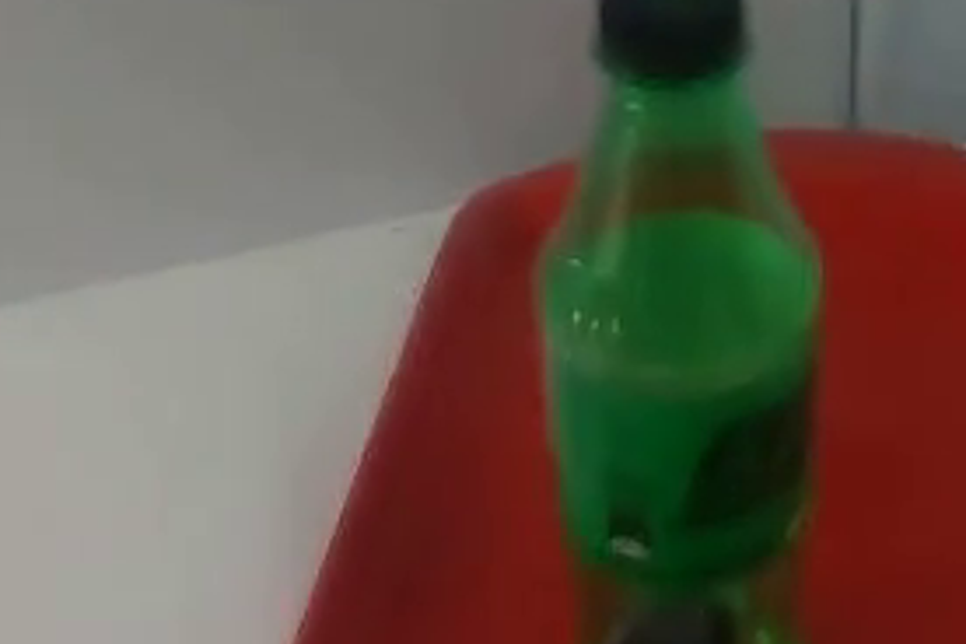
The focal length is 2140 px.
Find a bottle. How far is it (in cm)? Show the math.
Pixel: (680, 274)
Endpoints: (549, 356), (815, 362)
Size in pixels = √((815 - 549)² + (362 - 356)²) = 266 px
Real size ≈ 5.6 cm
Depth = focal length × real size / size in pixels = 2140 × 5.6 / 266 = 45.1 cm
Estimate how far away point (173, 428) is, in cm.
65.3
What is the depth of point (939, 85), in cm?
79.0
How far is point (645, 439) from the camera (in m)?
0.45
